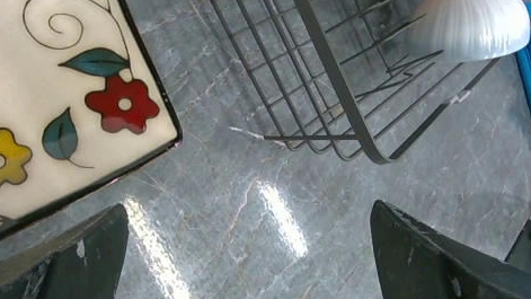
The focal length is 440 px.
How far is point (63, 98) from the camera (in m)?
0.263
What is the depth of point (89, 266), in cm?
11.4
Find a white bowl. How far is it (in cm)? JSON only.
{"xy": [474, 17], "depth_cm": 40.7}
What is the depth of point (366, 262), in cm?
42.1
